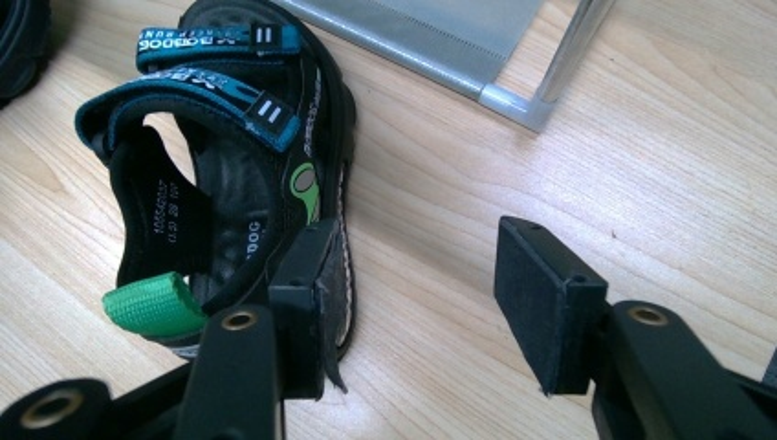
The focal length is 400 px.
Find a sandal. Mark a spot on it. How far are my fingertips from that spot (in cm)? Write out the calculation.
Where the fingertips would meet: pixel (419, 243), depth ≈ 11.2 cm
Sandal: pixel (235, 35), depth ≈ 16.5 cm
Ahead = object depth - fingertip depth = 16.5 - 11.2 = 5.3 cm
Right of the fingertips ≈ -7.2 cm
Down from the fingertips ≈ -8.3 cm
Straight-line distance = √(ahead² + right² + down²) = √(5.3² + (-7.2)² + (-8.3)²) = 12.2 cm
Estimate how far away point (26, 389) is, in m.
0.196
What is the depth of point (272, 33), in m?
0.168
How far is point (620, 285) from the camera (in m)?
0.179
